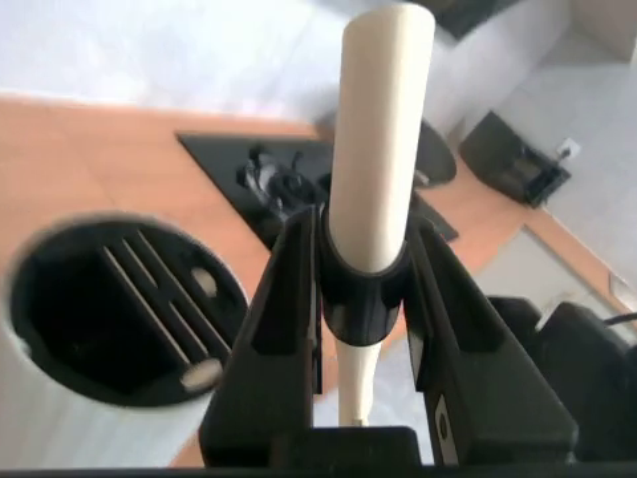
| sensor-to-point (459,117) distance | 1.68 meters. |
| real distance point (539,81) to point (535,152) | 0.44 meters. |
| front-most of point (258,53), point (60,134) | Point (60,134). |
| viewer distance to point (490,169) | 1.60 meters. |
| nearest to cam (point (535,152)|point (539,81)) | Point (535,152). |
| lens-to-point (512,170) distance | 1.57 meters. |
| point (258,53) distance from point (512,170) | 1.12 meters. |
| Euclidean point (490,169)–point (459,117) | 0.25 meters. |
